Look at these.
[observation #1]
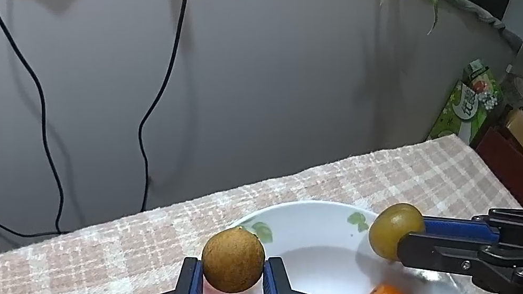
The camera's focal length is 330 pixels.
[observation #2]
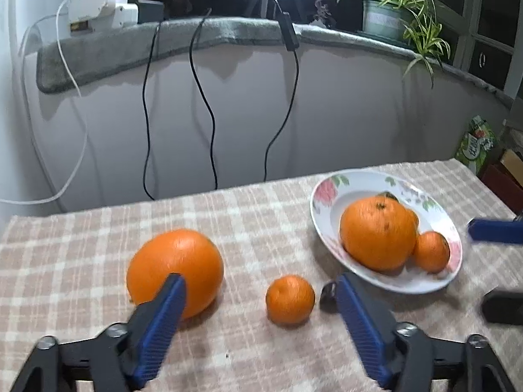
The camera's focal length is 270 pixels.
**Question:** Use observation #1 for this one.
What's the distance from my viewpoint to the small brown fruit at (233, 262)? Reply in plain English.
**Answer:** About 116 mm.

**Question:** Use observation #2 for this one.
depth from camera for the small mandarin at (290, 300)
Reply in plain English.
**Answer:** About 180 mm.

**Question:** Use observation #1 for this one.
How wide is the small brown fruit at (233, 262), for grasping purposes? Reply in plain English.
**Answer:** Something like 24 mm.

